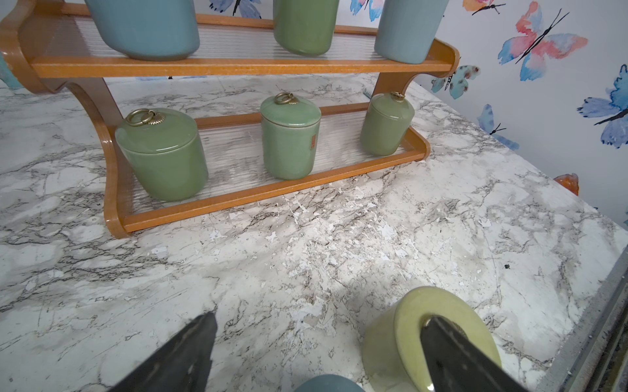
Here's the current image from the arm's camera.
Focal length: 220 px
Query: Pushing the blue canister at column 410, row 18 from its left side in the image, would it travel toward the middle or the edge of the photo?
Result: The edge
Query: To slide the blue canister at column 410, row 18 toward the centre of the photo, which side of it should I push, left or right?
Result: Right
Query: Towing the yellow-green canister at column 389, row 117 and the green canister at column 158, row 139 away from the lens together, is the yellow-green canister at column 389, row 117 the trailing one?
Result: No
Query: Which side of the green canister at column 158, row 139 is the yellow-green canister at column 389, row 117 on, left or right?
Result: Right
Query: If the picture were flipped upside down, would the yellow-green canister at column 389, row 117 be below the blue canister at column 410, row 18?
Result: No
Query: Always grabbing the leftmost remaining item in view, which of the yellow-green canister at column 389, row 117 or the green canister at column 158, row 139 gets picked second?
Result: The yellow-green canister
